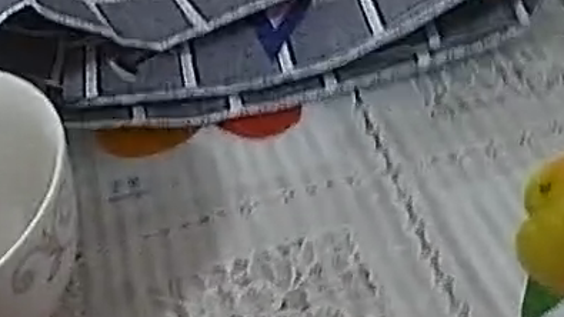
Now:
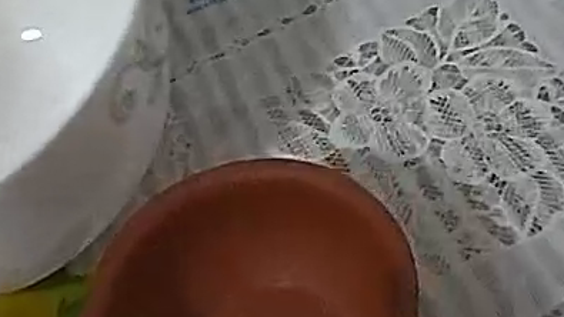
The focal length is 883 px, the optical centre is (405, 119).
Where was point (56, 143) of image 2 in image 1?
out of view
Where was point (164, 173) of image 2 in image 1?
out of view
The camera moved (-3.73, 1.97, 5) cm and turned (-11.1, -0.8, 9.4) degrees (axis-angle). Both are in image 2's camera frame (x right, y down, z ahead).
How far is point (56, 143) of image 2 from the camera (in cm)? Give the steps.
Same point in image 1: out of view, so can't triangulate
Depth ≈ 16.8 cm
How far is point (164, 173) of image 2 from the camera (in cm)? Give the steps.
Same point in image 1: out of view, so can't triangulate
Depth ≈ 23.4 cm
